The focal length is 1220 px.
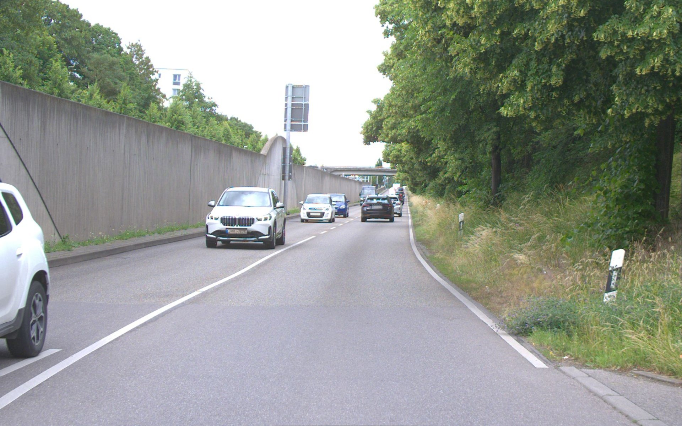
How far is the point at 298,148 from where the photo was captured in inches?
2914

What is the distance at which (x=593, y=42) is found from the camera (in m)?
16.1

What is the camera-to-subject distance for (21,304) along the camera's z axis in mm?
10305

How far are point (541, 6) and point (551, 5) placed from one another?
0.77m

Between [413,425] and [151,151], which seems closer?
[413,425]

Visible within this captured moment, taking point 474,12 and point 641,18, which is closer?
point 641,18

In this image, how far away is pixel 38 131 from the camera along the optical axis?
2471 centimetres

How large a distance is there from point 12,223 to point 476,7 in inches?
346

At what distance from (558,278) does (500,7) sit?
3.87m

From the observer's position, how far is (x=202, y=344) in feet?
39.3

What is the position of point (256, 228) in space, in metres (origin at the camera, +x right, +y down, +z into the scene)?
(-2.17, 0.52, 32.27)

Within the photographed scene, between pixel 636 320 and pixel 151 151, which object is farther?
pixel 151 151

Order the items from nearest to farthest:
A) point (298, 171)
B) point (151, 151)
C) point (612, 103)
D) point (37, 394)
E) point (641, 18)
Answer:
point (37, 394), point (641, 18), point (612, 103), point (151, 151), point (298, 171)

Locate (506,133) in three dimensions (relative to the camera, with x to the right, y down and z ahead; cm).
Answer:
(486, -217, 3530)

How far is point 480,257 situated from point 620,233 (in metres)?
5.93

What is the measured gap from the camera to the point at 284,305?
637 inches

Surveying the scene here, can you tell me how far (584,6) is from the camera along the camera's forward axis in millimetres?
14689

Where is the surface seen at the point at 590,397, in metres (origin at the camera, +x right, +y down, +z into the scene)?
(1.92, 1.43, 9.32)

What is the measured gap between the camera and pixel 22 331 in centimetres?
1031

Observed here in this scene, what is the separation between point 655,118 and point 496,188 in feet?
71.7

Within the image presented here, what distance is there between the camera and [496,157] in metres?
38.4

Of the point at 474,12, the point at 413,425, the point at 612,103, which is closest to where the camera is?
the point at 413,425

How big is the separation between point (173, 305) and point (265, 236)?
16.3 m
